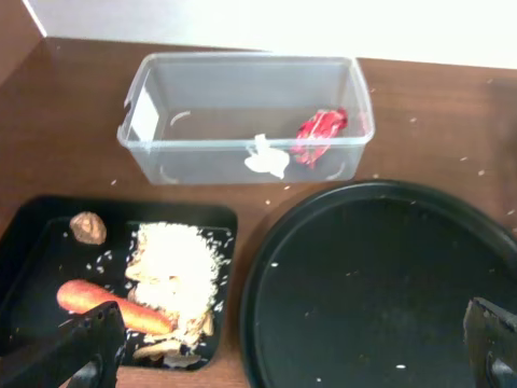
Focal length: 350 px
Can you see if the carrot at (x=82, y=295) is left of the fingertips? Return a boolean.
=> True
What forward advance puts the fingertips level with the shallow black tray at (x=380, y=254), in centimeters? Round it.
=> Around 29 cm.
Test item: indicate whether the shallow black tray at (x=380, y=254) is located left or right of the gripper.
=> Right.
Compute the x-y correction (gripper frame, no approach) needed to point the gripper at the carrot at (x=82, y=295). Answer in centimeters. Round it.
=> Left by 23 cm, down by 18 cm.
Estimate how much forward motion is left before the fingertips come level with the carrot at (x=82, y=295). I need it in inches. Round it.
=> Around 8 in.
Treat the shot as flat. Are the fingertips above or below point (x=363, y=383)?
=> Above.
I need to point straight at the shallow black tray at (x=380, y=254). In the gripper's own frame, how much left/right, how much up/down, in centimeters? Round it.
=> Right by 10 cm, down by 19 cm.
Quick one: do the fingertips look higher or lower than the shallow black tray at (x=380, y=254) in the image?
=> Lower.
